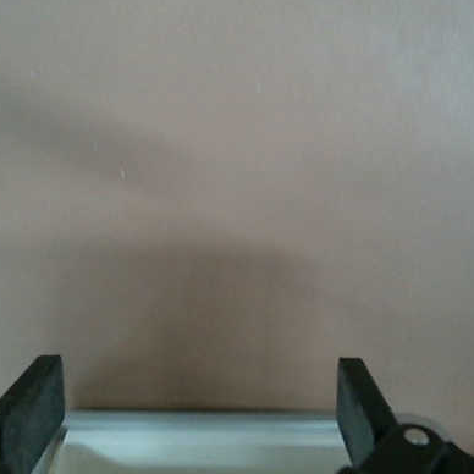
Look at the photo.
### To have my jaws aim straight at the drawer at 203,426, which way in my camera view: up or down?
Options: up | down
down

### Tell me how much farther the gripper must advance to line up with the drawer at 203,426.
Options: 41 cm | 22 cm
22 cm

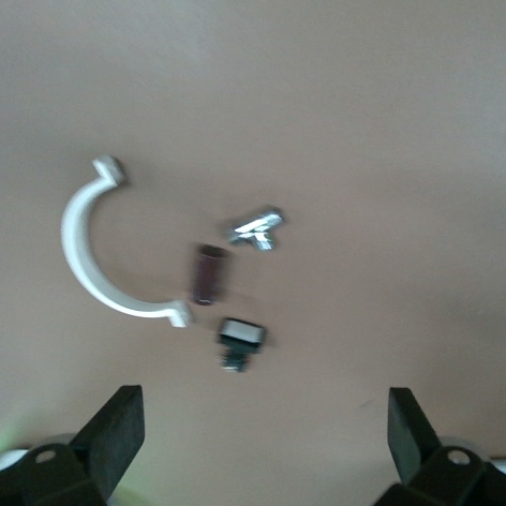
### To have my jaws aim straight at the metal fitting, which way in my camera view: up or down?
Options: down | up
up

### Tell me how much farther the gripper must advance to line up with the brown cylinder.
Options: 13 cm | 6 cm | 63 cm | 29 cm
29 cm

